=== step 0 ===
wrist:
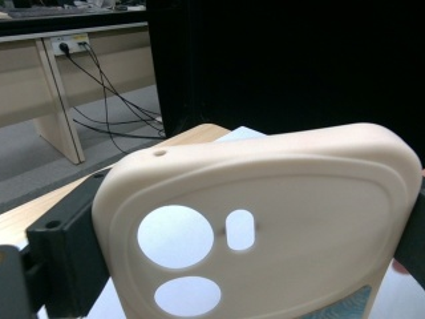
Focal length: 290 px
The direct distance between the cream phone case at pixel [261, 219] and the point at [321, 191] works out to 1.7 cm.
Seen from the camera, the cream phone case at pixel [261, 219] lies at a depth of 7.4 cm.
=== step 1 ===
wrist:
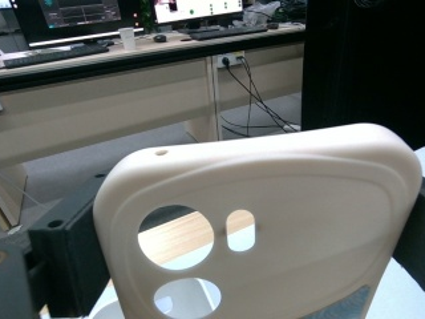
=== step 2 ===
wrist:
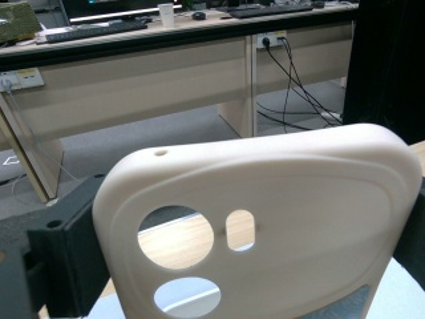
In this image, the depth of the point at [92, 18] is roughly 159.2 cm.
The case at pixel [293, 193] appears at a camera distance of 7.0 cm.
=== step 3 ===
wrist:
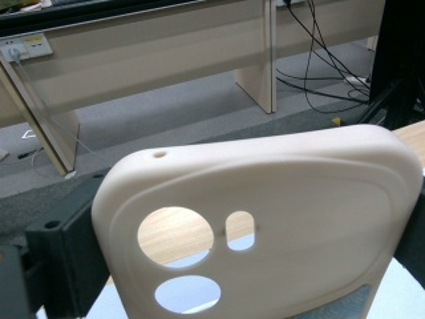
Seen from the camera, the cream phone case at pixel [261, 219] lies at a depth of 7.3 cm.
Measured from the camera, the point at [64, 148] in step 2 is 207.4 cm away.
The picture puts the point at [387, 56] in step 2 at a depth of 119.7 cm.
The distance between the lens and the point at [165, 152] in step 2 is 7.1 cm.
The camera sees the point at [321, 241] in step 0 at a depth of 7.8 cm.
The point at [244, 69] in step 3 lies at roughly 190.0 cm from the camera.
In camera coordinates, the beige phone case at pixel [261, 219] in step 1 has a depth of 7.3 cm.
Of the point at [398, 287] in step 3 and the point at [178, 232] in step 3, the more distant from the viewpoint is the point at [178, 232] in step 3.
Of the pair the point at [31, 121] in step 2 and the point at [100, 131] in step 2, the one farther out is the point at [100, 131] in step 2.
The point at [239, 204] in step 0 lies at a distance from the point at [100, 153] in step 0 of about 182.7 cm.
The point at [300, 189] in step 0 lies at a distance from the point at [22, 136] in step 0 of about 233.3 cm.
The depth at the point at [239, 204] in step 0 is 7.2 cm.
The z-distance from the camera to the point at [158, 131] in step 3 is 179.4 cm.
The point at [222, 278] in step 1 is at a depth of 8.1 cm.
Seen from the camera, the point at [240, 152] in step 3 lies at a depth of 6.8 cm.
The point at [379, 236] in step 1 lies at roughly 7.7 cm from the camera.
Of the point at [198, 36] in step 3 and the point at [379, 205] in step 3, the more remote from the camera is the point at [198, 36] in step 3.
